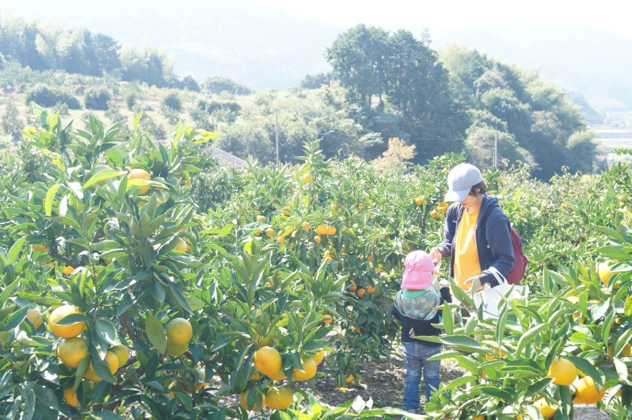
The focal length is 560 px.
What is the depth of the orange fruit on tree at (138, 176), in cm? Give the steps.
Endpoints: (139, 168), (139, 195)
Actual size ≈ 8.2 cm
Size in pixels = 195 - 168 = 27 px
Depth = focal length * actual size / size in pixels = 560 * 8.2 / 27 = 170.1 cm
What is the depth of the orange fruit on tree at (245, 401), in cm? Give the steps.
Endpoints: (239, 400), (265, 400)
Actual size ≈ 7.0 cm
Size in pixels = 265 - 239 = 26 px
Depth = focal length * actual size / size in pixels = 560 * 7.0 / 26 = 150.8 cm
